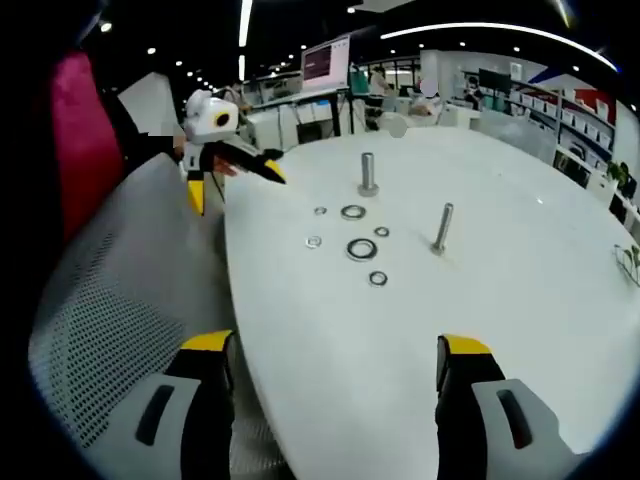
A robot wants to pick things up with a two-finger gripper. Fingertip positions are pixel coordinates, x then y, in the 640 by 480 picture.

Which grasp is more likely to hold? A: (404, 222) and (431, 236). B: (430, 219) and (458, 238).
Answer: B

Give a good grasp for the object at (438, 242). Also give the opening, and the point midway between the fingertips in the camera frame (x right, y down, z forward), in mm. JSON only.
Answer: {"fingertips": [[431, 220], [456, 237]], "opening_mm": 36, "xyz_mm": [125, -17, 203]}

